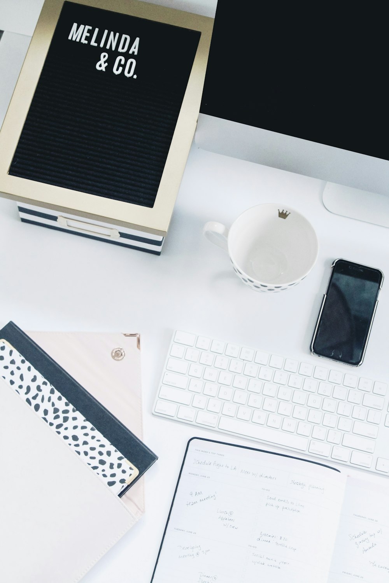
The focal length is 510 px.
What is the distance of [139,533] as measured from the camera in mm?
590

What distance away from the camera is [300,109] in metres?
0.52

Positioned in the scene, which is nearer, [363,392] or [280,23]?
[280,23]

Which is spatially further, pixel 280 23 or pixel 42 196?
pixel 42 196

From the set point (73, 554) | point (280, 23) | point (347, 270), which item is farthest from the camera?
point (347, 270)

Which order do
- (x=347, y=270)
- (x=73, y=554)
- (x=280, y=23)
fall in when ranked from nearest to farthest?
(x=280, y=23) < (x=73, y=554) < (x=347, y=270)

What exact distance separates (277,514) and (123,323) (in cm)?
29

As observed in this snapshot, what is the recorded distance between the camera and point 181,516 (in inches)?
23.1

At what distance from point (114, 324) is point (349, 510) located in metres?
0.36

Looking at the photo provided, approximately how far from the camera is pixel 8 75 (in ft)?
2.37

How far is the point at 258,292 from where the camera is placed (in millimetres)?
683

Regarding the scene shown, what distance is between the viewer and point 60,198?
593mm

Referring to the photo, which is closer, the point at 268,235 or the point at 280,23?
the point at 280,23

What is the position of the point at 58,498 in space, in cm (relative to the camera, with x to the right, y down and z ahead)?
(-15, 23, 57)

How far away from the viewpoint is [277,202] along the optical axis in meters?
0.73

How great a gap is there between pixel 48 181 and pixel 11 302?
0.55 ft

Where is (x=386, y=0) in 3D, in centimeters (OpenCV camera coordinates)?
(16, -25, 44)

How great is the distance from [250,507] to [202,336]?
21cm

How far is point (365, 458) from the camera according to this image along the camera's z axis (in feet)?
2.02

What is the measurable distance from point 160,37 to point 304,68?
24cm

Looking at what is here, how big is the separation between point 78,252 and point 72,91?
0.66 ft

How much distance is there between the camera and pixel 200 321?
0.67 m

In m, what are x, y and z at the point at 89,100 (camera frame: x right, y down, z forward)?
(-0.13, -0.23, 0.63)
